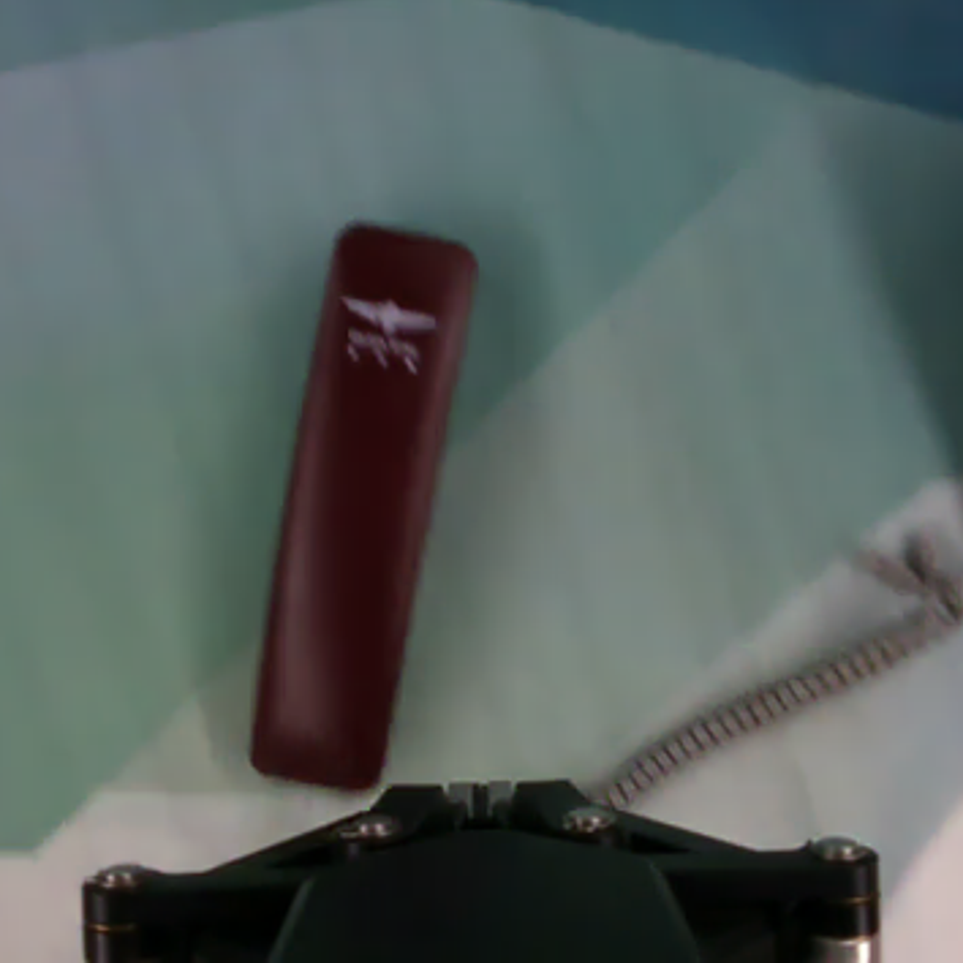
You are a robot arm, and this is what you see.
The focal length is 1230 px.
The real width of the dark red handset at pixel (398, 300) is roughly 4.7 cm.
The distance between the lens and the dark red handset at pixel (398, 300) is 39.7 cm.
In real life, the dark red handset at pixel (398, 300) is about 18.7 cm long.
